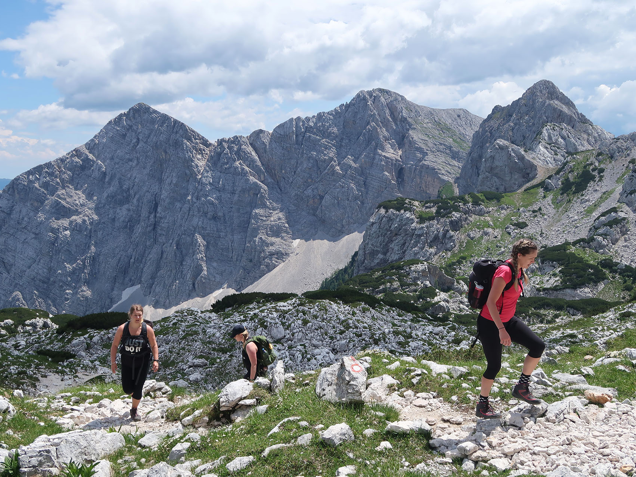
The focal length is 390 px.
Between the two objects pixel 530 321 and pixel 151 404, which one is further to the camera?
pixel 530 321

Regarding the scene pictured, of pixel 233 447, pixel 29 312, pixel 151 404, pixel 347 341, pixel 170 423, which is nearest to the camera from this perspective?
pixel 233 447

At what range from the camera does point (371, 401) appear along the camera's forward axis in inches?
376

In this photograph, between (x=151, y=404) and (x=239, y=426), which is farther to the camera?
(x=151, y=404)

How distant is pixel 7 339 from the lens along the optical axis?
1389 inches

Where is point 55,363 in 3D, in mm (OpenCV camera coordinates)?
(-18321, 8743, 27182)

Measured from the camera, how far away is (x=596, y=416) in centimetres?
803

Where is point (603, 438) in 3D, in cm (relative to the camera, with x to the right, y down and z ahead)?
(513, 362, 714)

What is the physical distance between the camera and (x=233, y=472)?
697 centimetres

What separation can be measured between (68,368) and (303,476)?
26566mm

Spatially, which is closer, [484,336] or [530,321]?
[484,336]

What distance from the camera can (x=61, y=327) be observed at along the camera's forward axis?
35873 mm

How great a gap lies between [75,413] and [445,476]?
11.1 m

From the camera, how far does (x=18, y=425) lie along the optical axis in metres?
10.5

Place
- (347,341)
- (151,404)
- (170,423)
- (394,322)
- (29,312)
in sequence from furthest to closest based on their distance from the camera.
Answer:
(29,312)
(394,322)
(347,341)
(151,404)
(170,423)

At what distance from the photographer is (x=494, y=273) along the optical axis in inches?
316

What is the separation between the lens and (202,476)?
272 inches

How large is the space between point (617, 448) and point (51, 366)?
30584 millimetres

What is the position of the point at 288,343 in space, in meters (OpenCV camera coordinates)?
(-2.37, 8.31, 30.97)

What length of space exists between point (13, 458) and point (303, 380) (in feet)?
23.7

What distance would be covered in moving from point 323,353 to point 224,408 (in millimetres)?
20253

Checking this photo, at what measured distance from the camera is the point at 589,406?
840 centimetres

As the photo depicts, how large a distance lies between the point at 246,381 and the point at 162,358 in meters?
21.4
